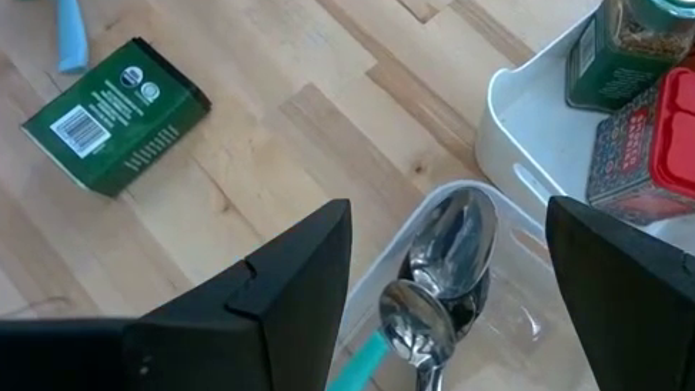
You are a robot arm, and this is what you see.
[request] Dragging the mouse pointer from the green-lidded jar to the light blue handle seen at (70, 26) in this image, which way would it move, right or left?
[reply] Left.
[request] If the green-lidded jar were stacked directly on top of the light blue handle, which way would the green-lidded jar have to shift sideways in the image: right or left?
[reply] Left.
